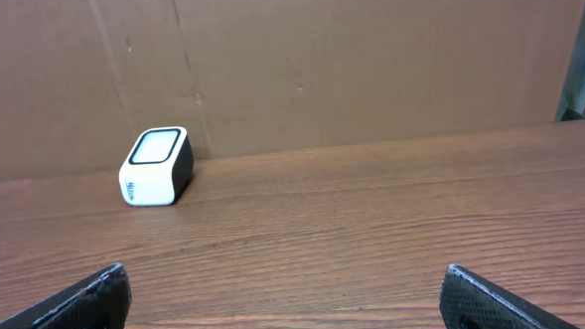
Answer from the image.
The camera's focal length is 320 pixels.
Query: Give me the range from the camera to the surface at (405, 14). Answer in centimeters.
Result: 53.4 centimeters
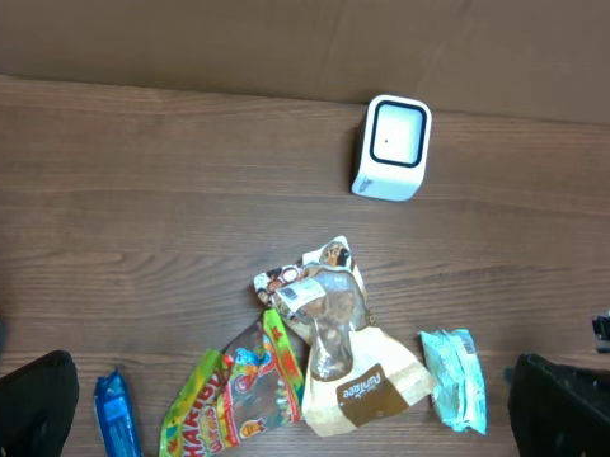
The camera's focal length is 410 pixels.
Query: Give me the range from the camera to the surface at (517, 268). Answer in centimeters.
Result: 61.0 centimeters
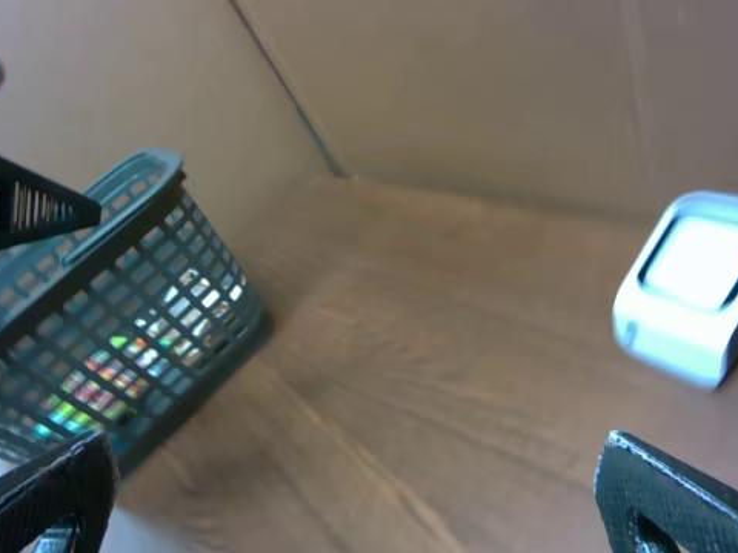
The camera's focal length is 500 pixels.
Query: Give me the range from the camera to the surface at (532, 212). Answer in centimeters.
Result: 65.4 centimeters
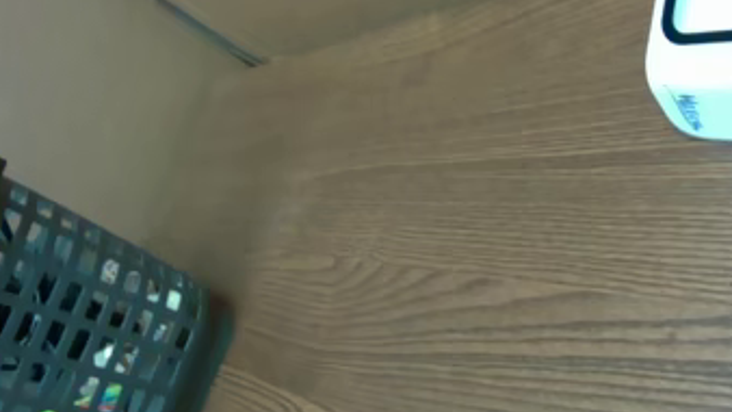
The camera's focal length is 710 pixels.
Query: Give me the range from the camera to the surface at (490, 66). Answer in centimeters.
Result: 57.9 centimeters
